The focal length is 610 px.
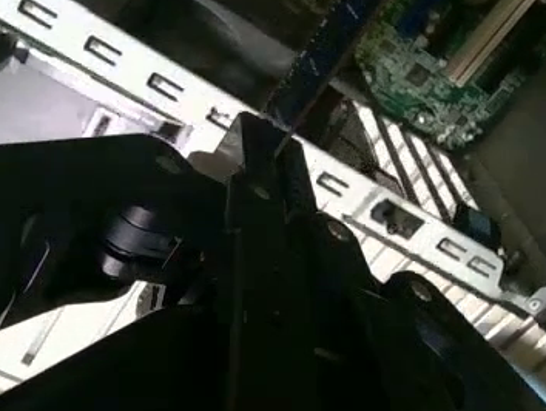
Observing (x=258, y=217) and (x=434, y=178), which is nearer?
(x=258, y=217)

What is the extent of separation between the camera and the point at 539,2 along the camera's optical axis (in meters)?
0.329

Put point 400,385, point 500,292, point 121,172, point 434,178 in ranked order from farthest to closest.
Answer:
point 434,178
point 500,292
point 121,172
point 400,385

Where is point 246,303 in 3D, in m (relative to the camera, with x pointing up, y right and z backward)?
(-0.013, -0.004, -0.082)

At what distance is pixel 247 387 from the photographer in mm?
70

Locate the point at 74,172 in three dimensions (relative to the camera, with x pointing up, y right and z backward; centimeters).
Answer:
(0.5, -3.2, -9.6)

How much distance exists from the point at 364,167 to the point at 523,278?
0.101 meters

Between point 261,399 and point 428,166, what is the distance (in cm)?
29.6

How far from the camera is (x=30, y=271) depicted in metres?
0.089

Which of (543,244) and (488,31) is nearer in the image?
(543,244)

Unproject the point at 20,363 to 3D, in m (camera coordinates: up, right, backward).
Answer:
(-0.128, -0.204, -0.489)

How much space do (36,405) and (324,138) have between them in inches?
6.53

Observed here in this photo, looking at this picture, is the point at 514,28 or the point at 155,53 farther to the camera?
the point at 514,28

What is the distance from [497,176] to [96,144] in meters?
0.294

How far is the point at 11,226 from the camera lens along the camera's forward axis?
7.9 centimetres

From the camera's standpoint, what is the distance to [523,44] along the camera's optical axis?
348mm

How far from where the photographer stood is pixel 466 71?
343 mm

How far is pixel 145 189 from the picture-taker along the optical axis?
0.335 feet

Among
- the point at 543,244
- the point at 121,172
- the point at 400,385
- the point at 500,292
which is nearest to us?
the point at 400,385

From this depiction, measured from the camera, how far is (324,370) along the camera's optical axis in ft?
0.296

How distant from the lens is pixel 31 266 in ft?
0.292

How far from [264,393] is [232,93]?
13.9 centimetres

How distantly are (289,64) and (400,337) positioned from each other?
0.133 metres
